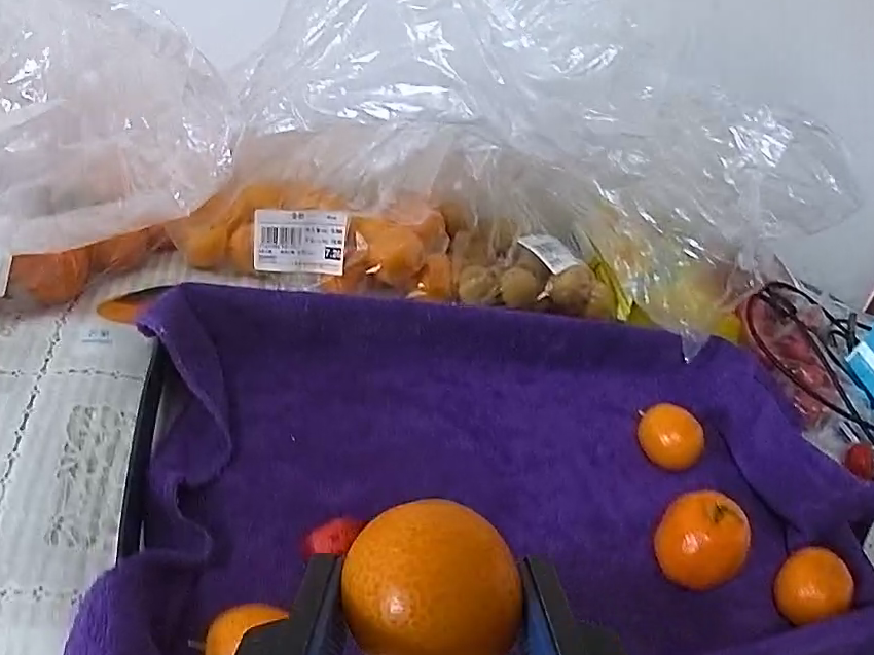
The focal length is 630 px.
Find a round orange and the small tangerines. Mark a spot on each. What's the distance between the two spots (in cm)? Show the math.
Round orange: at (431, 593), depth ≈ 9.6 cm
Small tangerines: at (700, 539), depth ≈ 24.4 cm
Difference in the image plane ≈ 11.6 cm
Depth difference = 24.4 - 9.6 = 14.8 cm
Straight-line distance = √(difference in the image plane² + depth difference²) = √(11.6² + 14.8²) = 18.8 cm
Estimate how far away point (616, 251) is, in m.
0.360
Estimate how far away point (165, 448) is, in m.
0.233
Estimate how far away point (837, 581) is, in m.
0.241
